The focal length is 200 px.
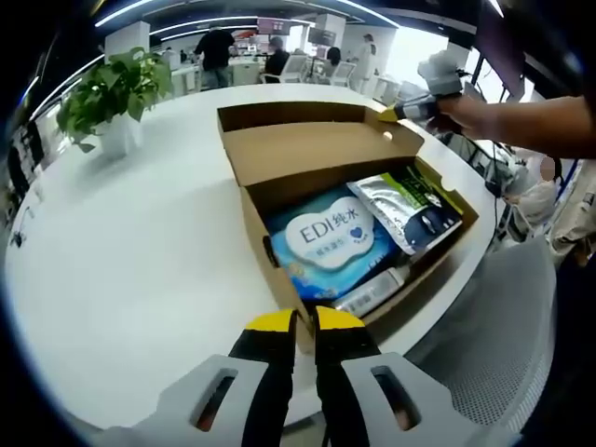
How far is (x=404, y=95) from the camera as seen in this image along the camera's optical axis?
3526 mm

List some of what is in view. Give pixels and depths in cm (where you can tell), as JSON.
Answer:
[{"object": "grey mesh chair", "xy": [503, 325]}, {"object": "pale tube", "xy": [372, 291], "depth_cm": 19.0}, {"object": "blue EDI wet-wipe pack", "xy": [328, 237], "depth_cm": 21.8}, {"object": "white worktop", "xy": [130, 242]}, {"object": "cardboard shoe box", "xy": [303, 151], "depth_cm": 23.4}]

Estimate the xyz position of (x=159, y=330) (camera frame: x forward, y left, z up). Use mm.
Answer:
(150, 165, -122)

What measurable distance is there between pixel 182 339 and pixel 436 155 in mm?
804

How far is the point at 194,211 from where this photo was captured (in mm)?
265

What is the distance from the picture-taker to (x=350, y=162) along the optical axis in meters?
0.232

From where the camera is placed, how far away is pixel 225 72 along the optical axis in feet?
6.387

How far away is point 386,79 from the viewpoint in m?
3.390

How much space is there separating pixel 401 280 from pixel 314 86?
115.2cm

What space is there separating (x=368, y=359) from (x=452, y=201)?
11.55 inches

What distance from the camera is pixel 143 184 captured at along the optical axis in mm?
288

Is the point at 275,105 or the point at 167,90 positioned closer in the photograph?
the point at 275,105

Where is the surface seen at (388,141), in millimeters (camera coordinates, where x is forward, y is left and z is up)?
(311, -150, 146)

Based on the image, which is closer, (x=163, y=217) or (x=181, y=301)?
(x=181, y=301)

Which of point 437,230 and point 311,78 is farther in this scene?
point 311,78

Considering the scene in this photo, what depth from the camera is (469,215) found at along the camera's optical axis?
0.735ft

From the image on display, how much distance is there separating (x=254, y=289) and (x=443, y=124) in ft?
1.336

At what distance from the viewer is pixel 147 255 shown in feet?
0.671
